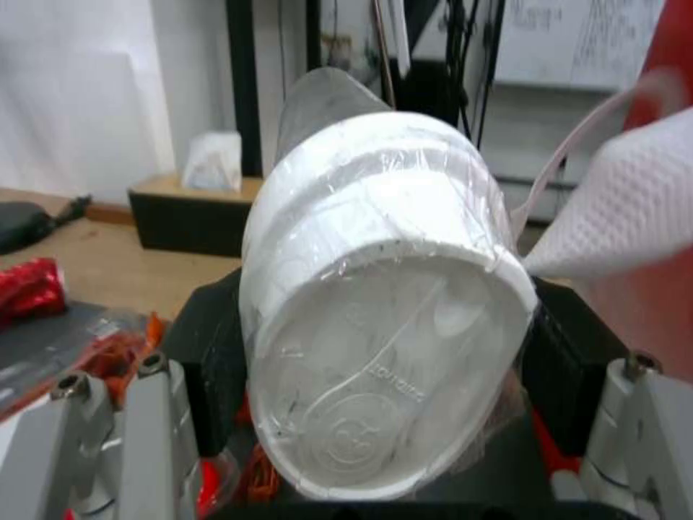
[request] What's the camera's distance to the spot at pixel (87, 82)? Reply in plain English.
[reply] Somewhere near 0.593 m.
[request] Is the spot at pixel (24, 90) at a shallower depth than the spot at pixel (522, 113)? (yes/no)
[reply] yes
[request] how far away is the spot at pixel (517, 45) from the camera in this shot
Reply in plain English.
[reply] Maybe 2.000 m.
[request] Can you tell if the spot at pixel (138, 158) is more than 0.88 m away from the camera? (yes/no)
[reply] no
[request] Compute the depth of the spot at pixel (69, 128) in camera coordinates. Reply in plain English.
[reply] The camera is 0.682 m from the spot at pixel (69, 128).
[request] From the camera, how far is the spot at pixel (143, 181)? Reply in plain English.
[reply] The depth is 0.651 m.
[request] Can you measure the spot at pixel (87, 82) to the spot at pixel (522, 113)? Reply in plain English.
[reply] Roughly 2.380 m in a straight line.
